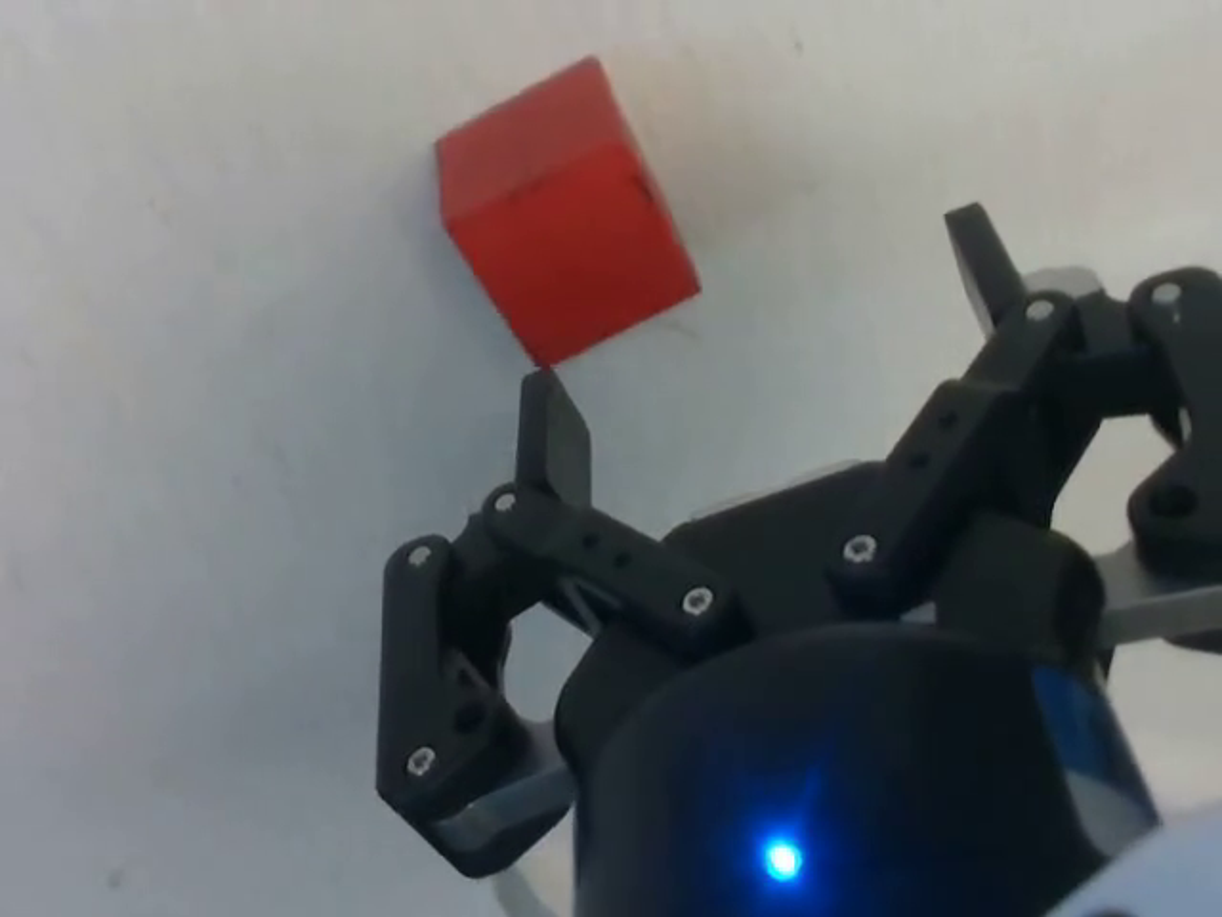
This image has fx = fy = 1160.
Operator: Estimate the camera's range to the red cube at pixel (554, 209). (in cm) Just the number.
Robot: 27.7
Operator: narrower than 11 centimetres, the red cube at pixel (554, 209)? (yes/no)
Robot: Yes
